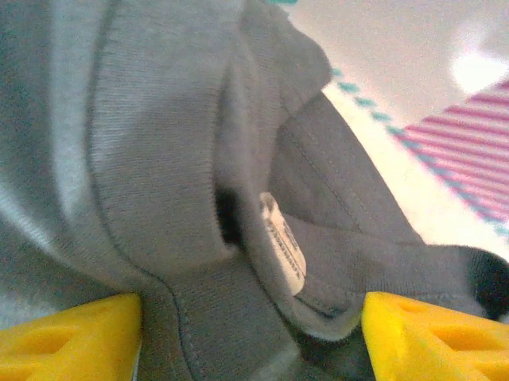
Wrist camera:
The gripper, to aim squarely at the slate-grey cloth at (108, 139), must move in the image up.
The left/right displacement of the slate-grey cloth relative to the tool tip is 0.032 metres to the left.
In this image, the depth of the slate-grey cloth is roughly 0.069 metres.
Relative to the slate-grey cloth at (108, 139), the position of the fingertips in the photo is lower.
